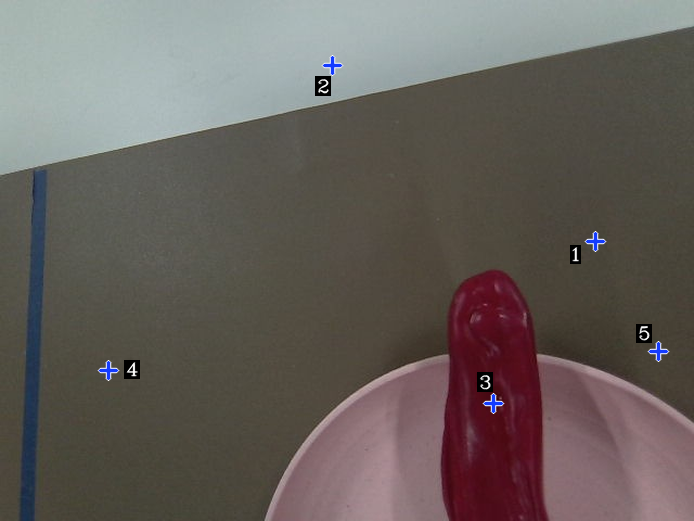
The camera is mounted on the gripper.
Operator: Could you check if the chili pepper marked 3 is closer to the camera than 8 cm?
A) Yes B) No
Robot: B)
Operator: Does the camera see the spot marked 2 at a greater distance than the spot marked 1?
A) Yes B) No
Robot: A)
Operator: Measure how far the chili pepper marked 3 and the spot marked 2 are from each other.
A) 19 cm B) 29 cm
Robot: B)
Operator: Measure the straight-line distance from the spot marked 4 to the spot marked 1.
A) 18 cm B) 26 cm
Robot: B)
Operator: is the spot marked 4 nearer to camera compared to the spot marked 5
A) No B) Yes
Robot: A)
